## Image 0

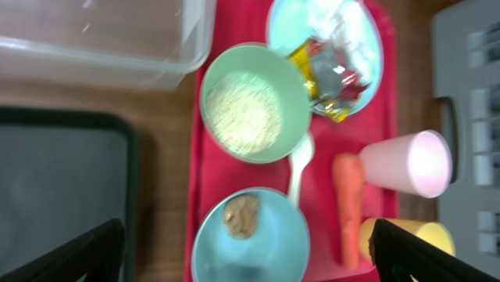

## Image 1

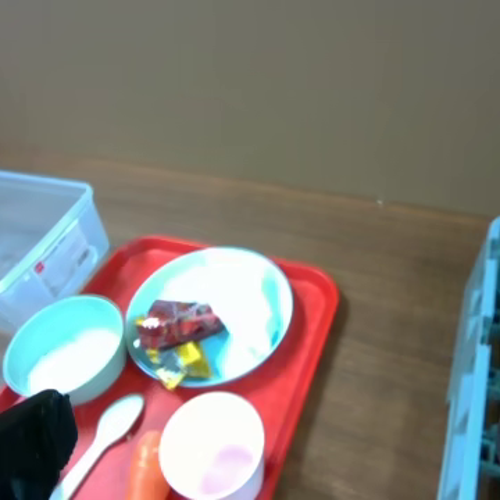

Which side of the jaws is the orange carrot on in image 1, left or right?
Left.

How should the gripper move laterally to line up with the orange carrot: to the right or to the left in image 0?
Right.

